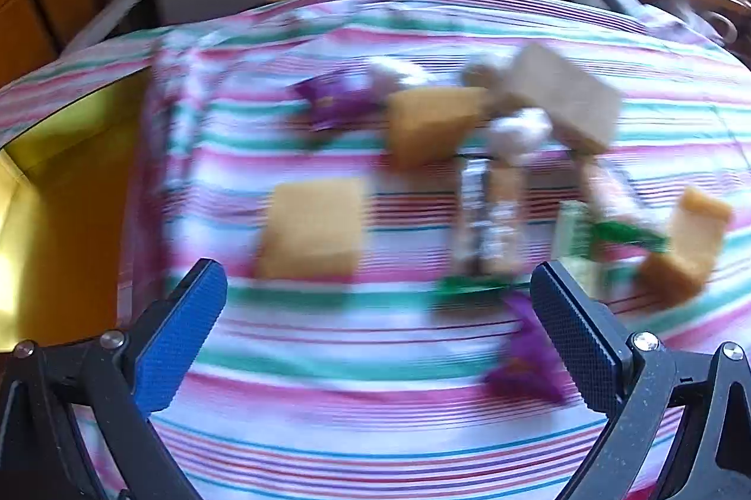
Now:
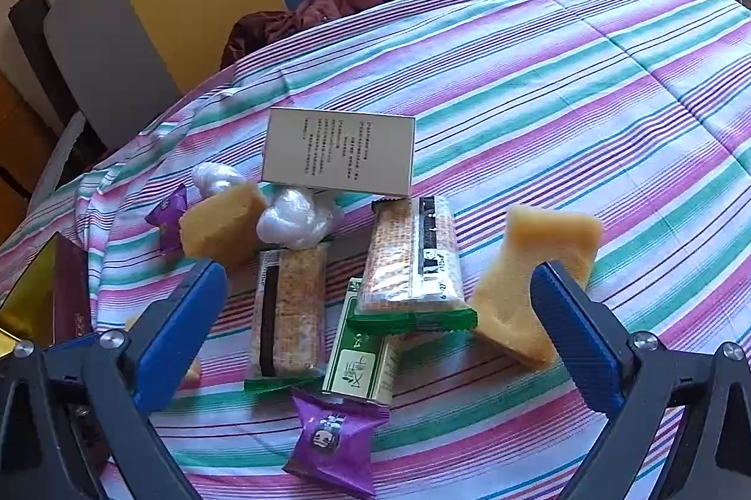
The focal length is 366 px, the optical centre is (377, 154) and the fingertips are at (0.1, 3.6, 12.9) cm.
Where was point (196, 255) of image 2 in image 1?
[397, 139]
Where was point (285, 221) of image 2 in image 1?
[533, 133]
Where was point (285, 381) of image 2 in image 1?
[495, 281]
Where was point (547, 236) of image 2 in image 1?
[704, 208]
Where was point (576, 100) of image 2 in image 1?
[689, 138]
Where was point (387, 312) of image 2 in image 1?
[629, 224]
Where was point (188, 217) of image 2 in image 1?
[410, 95]
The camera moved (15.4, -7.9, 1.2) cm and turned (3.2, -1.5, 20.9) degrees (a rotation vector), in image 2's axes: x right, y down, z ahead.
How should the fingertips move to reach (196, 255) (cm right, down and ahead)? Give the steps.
Match in image 1: (397, 139)
Lens distortion: too large to triangulate
Depth by eye ~ 23.2 cm
Right of the camera ~ -13.0 cm
Down from the camera ~ 7.3 cm
From the fingertips = (right, down, depth) - fingertips = (-13.0, 7.3, 23.2) - (0.1, 3.6, 12.9) = (-13.1, 3.7, 10.3) cm
If I closed now, would that point be between the fingertips? no
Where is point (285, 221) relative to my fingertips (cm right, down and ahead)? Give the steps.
Match in image 1: (533, 133)
Lens distortion: small
Without the rotation = (533, 133) rotated by (-3.2, 1.5, -20.9) degrees = (529, 97)
Parallax in x = 529 - 285 = 244 px
Pixels from centre = 529 - 377 = 152 px
Depth = (focal length * move right - pixels from centre * move ahead) / parallax = (366 * 15.4 - 152 * 1.2) / 244 = (5636.4 - 182.4) / 244 = 5454 / 244 = 22.4 cm
Right of the camera ~ -5.8 cm
Down from the camera ~ 4.2 cm
From the fingertips = (right, down, depth) - fingertips = (-5.8, 4.2, 22.4) - (0.1, 3.6, 12.9) = (-5.9, 0.6, 9.5) cm
If I closed now, would that point be between the fingertips? no
